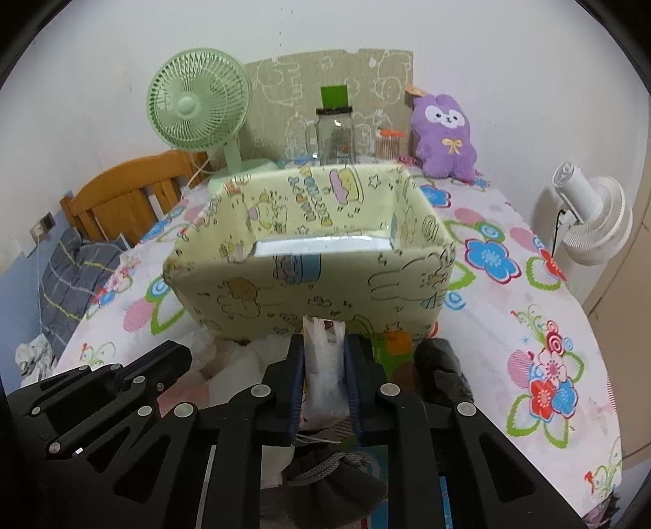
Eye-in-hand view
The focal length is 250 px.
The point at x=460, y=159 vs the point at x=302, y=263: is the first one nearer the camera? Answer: no
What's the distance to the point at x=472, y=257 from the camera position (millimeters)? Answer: 263 mm
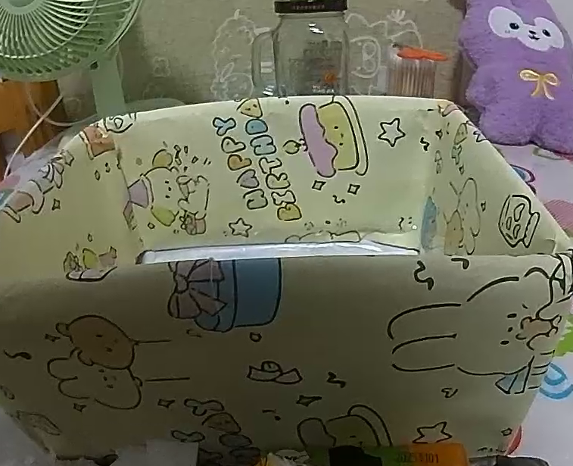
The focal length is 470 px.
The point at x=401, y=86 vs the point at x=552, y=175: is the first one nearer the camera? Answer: no
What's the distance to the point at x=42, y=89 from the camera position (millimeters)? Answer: 581 mm
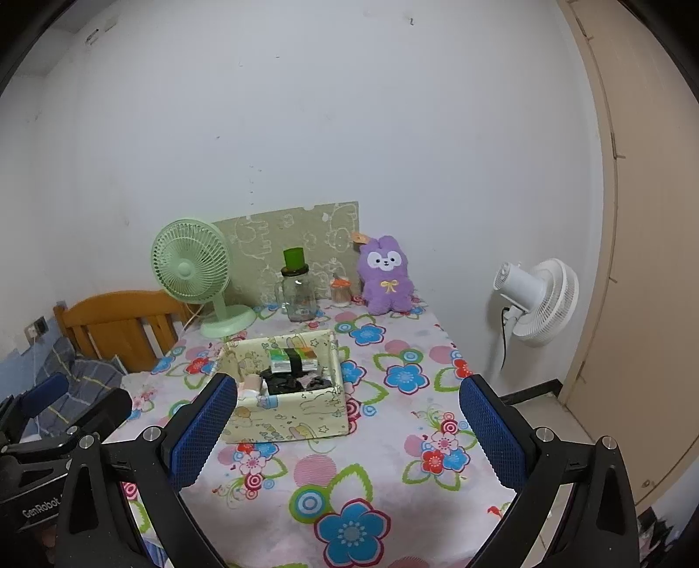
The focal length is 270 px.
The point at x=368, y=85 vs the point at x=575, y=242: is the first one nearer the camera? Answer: yes
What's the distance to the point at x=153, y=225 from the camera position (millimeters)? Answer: 687 mm
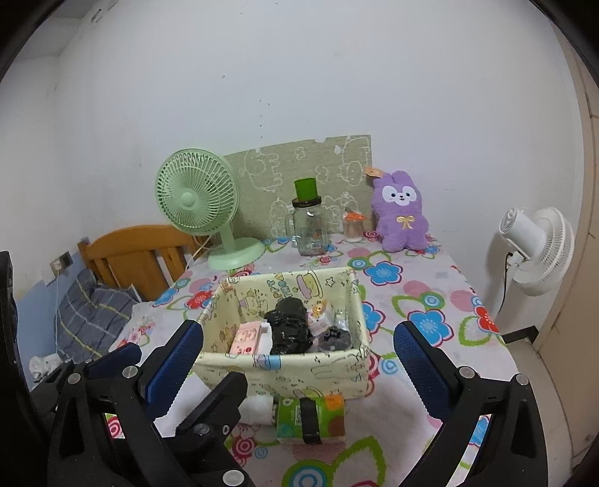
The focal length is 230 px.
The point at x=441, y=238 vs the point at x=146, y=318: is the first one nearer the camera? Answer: no
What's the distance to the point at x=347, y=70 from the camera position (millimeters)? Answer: 458 mm
